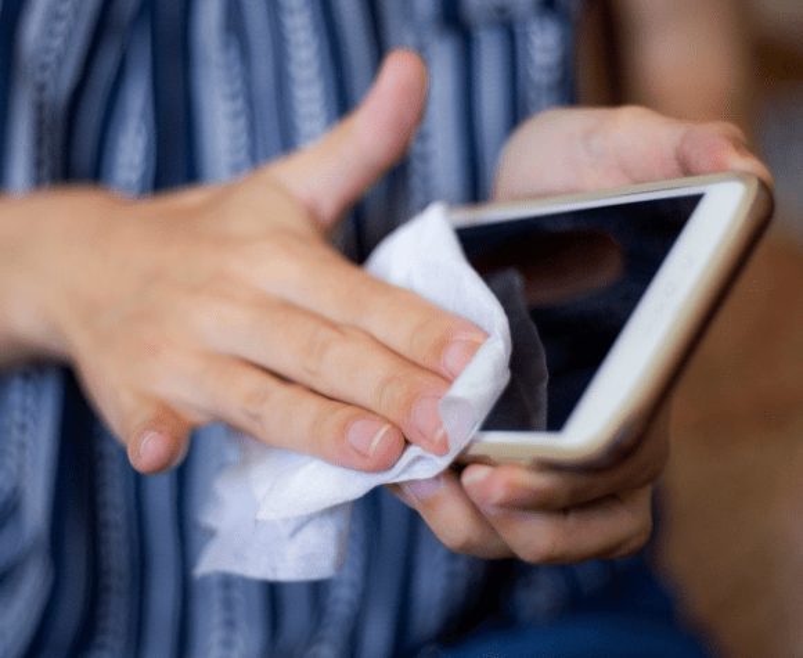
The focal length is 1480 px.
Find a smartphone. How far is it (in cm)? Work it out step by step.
Pixel: (611, 299)
Endpoints: (494, 460), (716, 175)
Span in pixels = sqrt((716 - 494)^2 + (460 - 175)^2) = 361 px
Physical span: about 9.3 cm
Depth = focal length * physical span / span in pixels = 1480 * 9.3 / 361 = 38.1 cm
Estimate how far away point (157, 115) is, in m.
0.516
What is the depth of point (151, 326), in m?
0.444
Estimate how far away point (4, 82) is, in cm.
49.3
